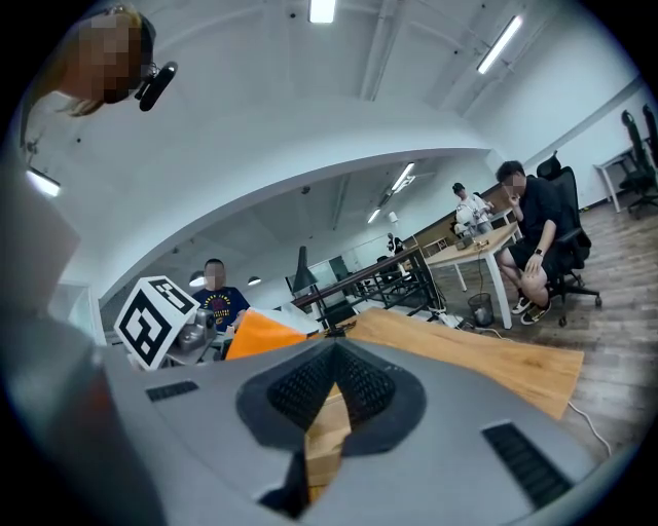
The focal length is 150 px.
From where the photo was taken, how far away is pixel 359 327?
0.74 metres

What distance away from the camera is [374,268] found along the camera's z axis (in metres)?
1.48

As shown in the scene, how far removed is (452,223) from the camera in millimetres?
4038

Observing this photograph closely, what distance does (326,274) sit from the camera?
596.7 centimetres

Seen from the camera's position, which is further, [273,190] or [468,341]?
[273,190]

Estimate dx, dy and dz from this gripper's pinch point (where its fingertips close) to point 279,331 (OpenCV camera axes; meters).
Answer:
(-0.042, 0.009, 0.024)

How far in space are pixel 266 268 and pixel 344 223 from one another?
143.45 inches

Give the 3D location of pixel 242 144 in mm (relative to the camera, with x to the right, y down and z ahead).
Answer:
(-1069, -1397, 1403)

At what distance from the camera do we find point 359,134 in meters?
1.60

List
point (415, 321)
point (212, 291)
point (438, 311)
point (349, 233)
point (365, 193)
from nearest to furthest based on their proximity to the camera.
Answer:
point (415, 321) → point (212, 291) → point (438, 311) → point (365, 193) → point (349, 233)

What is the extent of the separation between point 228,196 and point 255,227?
10.645ft

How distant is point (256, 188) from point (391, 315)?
1.55m

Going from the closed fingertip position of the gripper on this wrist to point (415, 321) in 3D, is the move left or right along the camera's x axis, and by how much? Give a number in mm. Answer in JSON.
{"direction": "right", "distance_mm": 316}

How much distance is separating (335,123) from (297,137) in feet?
1.83

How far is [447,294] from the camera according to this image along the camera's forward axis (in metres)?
2.27

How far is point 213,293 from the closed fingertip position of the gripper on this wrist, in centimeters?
148.8

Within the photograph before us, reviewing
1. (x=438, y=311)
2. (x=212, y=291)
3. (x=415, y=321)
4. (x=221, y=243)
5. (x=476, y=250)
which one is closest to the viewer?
(x=415, y=321)

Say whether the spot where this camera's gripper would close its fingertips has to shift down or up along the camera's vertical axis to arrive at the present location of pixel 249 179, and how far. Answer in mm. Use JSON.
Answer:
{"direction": "up", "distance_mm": 901}

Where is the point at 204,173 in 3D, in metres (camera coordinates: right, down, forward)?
(-1.458, -1.018, 1.305)

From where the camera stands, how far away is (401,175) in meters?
3.60

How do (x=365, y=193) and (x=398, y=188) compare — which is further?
(x=365, y=193)

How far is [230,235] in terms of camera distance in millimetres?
4004

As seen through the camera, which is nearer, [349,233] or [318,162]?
[318,162]

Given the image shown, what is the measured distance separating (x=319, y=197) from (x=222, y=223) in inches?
108.40

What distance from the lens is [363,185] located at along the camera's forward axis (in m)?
4.45

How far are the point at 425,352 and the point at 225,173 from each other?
82.17 inches

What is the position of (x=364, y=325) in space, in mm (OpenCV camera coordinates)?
(157, 312, 738)
